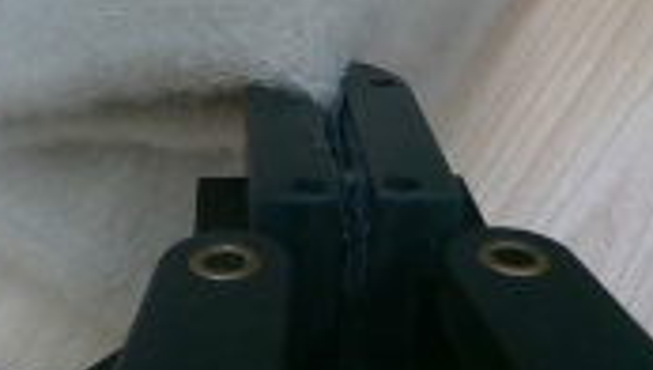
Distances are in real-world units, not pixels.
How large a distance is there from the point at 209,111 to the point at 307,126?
0.070 feet

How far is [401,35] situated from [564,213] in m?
0.05

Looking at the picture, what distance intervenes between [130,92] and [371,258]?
0.05m

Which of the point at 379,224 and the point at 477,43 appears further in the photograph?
the point at 477,43

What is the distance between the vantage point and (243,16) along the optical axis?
0.362 feet

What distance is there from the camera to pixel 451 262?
0.08 m

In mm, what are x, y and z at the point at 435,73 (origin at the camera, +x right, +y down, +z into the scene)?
(21, -22, 163)

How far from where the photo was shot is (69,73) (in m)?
0.11

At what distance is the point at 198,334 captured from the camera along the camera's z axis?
2.63 inches

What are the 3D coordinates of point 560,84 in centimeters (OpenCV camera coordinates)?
(4.7, -2.0, 16.8)

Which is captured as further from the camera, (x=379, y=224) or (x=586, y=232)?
(x=586, y=232)

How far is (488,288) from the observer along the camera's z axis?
7.3 centimetres

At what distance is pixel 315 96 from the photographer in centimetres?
10.9

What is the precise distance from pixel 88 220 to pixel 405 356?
79 mm

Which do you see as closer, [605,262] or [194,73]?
[194,73]

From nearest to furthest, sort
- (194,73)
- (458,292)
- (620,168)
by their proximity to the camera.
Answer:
(458,292), (194,73), (620,168)

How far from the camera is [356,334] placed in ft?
0.28

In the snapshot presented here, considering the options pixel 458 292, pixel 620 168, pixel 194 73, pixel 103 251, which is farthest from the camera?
pixel 620 168

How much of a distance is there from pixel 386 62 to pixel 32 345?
8.1cm

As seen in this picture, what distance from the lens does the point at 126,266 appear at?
0.14m

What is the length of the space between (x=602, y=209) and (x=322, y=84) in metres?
0.08

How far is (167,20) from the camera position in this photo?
0.11 m

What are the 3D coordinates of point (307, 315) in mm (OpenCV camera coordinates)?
(-2, 13, 84)
